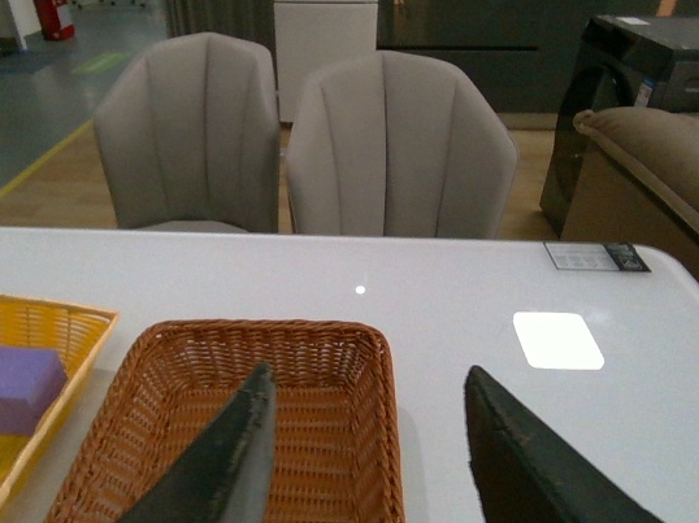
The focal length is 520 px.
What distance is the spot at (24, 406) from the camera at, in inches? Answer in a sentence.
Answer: The range from the camera to the spot at (24, 406) is 17.4 inches.
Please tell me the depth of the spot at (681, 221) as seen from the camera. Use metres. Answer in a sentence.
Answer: The spot at (681, 221) lies at roughly 1.176 metres from the camera.
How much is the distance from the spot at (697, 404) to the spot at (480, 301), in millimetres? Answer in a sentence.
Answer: Taking depth into account, the spot at (697, 404) and the spot at (480, 301) are 261 millimetres apart.
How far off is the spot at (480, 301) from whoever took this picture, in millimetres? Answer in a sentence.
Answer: The spot at (480, 301) lies at roughly 705 millimetres from the camera.
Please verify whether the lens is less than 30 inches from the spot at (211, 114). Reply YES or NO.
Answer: NO.
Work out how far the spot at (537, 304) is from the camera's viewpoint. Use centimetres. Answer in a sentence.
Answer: From where the picture was taken, the spot at (537, 304) is about 70.4 centimetres away.
